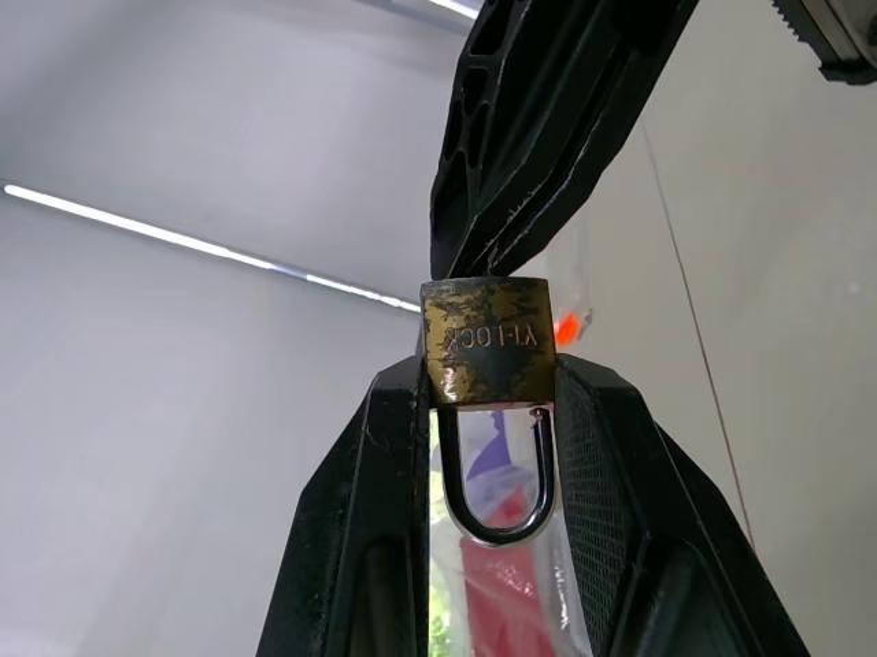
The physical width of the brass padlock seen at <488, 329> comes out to 2.0 cm.
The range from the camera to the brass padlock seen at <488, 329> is 9.7 cm.
